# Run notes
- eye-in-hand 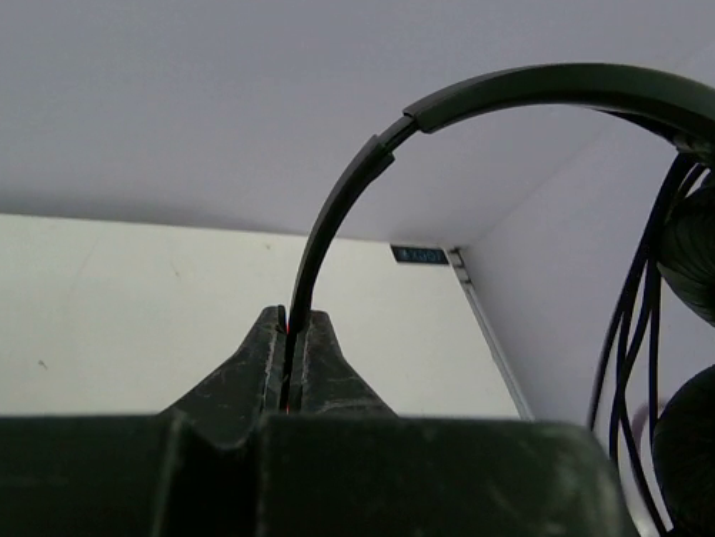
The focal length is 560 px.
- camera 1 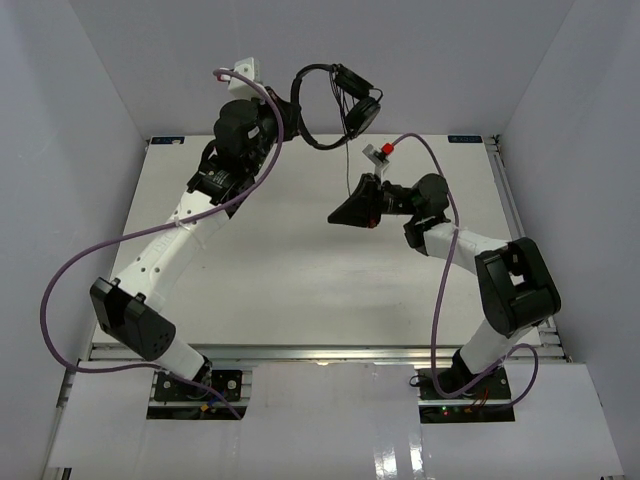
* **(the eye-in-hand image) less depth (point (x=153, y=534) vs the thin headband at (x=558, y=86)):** Point (x=153, y=534)
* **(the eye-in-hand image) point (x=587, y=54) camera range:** 61.7 cm
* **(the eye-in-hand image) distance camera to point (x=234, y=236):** 70.5 cm
